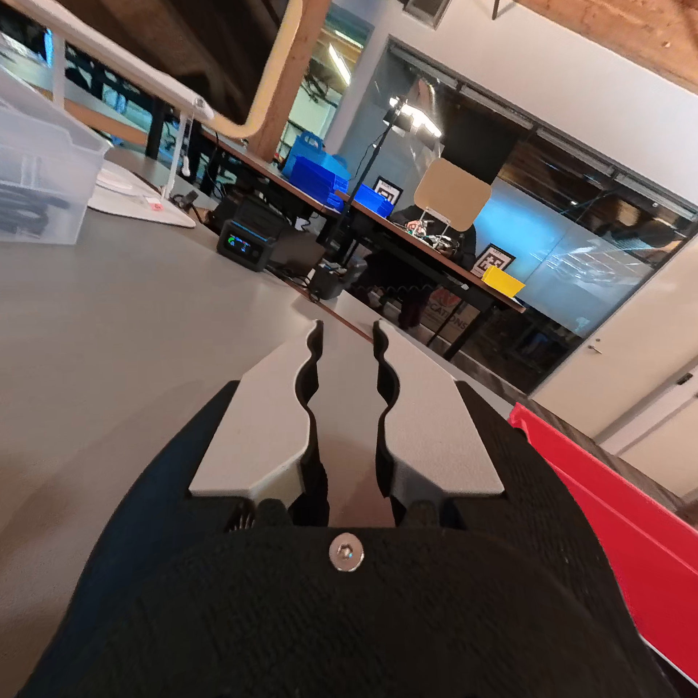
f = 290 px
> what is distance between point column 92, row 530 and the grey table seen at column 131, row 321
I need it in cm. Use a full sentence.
The direct distance between point column 92, row 530 and the grey table seen at column 131, row 321 works out to 17.0 centimetres.
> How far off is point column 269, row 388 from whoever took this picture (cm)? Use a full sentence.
Measured from the camera, point column 269, row 388 is 9.2 centimetres away.
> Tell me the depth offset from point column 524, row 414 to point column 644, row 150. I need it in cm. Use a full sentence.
Point column 644, row 150 is more remote from the camera than point column 524, row 414 by 252.9 centimetres.
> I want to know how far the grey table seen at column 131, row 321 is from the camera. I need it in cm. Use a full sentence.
The camera depth at the grey table seen at column 131, row 321 is 24.6 centimetres.
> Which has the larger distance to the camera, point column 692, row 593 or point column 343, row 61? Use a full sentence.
Comparing how far point column 692, row 593 and point column 343, row 61 are from the camera, the farther is point column 343, row 61.
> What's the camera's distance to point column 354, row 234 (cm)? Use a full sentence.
The depth of point column 354, row 234 is 201.6 centimetres.
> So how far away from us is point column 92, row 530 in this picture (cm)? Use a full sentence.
The estimated depth of point column 92, row 530 from the camera is 13.1 centimetres.
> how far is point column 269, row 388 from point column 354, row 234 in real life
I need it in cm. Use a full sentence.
The estimated distance from point column 269, row 388 to point column 354, row 234 is 208.5 centimetres.
